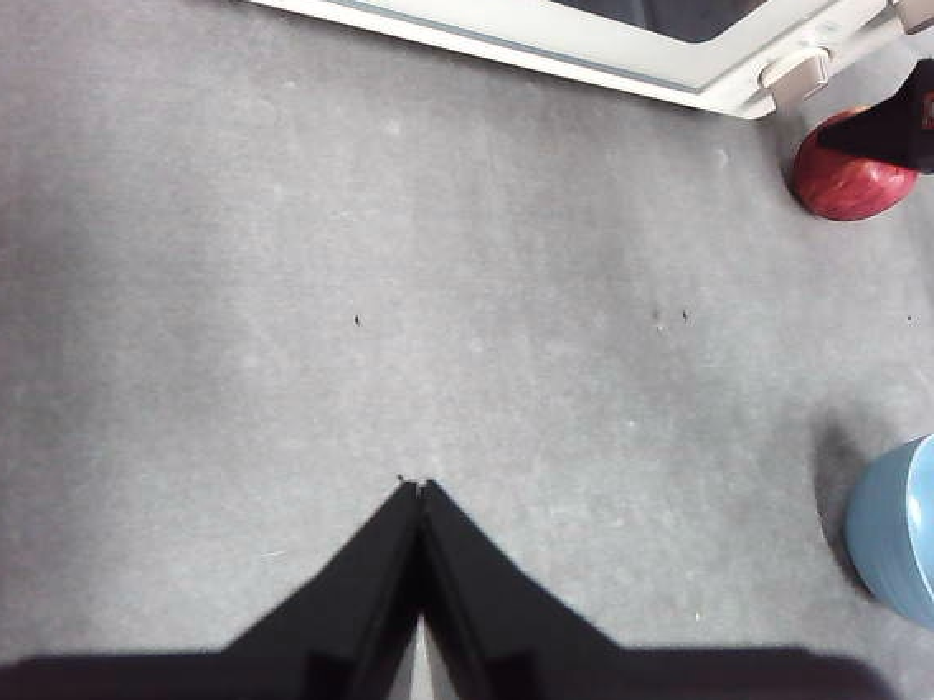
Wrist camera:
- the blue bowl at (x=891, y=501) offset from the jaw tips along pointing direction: 10.1 in
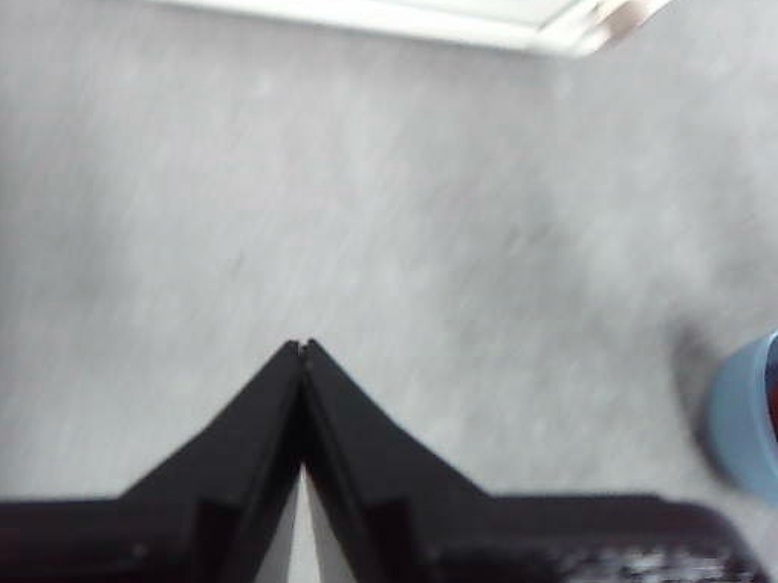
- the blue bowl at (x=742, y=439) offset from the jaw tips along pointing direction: 9.4 in
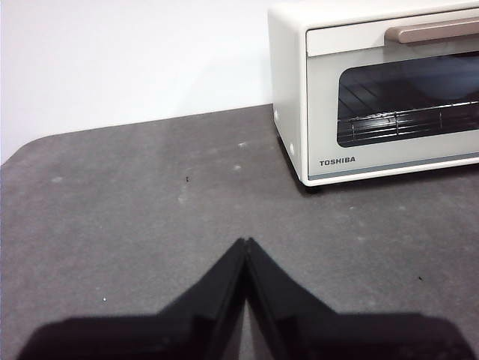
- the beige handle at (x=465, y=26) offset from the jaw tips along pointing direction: 8.3 in
